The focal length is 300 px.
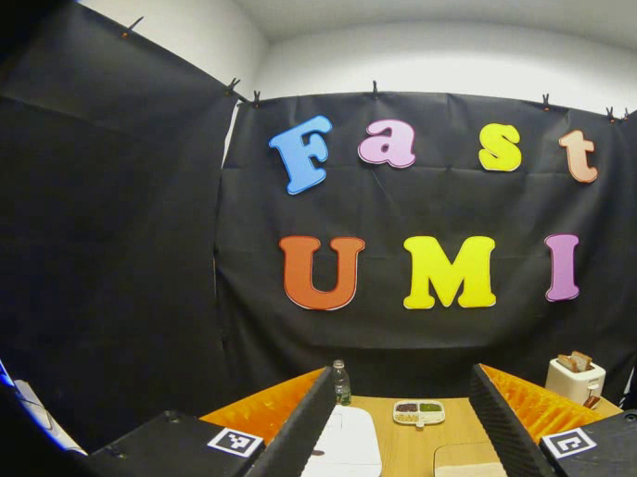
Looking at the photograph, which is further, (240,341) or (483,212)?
(240,341)

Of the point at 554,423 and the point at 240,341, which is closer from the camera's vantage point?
the point at 554,423

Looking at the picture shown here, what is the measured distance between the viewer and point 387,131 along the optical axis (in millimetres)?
1111

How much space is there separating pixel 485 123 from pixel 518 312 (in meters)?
0.872

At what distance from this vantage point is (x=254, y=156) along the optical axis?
123.8cm

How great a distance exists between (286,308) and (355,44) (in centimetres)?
186.0

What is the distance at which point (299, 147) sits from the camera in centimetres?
119.7

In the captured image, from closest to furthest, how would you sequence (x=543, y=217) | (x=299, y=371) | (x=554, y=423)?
(x=554, y=423) < (x=543, y=217) < (x=299, y=371)

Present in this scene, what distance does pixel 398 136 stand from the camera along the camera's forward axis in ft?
3.578

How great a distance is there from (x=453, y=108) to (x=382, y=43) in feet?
3.320

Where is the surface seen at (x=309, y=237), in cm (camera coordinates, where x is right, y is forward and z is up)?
(-3.7, 113.8, 0.4)

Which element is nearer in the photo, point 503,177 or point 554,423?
point 554,423

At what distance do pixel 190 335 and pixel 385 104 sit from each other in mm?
1302

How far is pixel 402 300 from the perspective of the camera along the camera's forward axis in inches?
39.38

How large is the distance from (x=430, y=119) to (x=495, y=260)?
704 mm

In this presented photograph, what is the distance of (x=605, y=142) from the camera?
74.0 centimetres

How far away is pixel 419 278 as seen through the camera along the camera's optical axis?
993 millimetres

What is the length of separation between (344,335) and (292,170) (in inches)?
29.64

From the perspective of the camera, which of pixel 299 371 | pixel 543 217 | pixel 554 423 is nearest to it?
pixel 554 423

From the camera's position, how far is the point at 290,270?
44.62 inches

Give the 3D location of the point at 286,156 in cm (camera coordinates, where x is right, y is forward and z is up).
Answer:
(-14.8, 120.4, 38.0)

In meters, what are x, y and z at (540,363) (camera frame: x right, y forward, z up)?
(0.799, 0.798, -0.566)

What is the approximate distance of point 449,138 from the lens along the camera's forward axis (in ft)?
3.360
